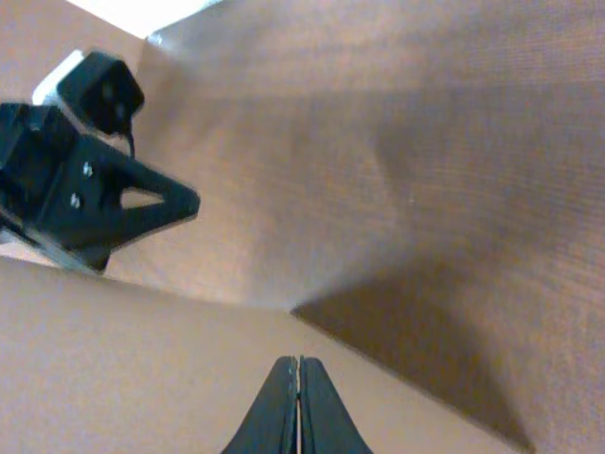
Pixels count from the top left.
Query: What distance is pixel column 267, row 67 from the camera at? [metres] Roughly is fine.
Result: 0.44 metres
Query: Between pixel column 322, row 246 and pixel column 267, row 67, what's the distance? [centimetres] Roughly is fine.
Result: 23 centimetres
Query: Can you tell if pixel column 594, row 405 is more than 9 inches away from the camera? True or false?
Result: False
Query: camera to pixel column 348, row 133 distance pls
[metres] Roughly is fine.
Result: 0.32 metres
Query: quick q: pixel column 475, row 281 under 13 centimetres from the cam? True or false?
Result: False
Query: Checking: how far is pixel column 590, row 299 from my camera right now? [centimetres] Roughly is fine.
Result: 18 centimetres
